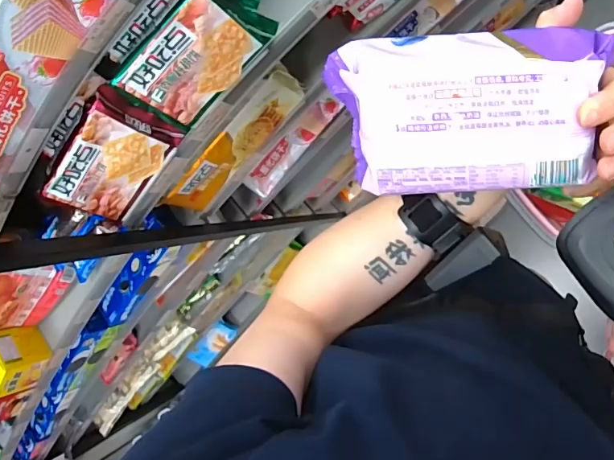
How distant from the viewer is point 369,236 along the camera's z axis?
0.411 metres

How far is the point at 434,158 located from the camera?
0.297m

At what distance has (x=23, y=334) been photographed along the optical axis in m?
0.659

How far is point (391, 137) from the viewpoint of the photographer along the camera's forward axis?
300mm

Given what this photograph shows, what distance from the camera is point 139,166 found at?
53.1cm

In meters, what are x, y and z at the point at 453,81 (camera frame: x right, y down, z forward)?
(0.083, -0.087, 0.270)

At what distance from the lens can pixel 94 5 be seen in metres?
0.364

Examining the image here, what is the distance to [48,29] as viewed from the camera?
0.352m

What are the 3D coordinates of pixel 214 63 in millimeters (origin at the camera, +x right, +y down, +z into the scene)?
(-102, -165, 485)

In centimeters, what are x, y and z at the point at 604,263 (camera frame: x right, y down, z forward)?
(16.0, 2.1, 23.5)

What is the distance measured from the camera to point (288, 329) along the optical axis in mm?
395

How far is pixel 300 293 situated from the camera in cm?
42.5
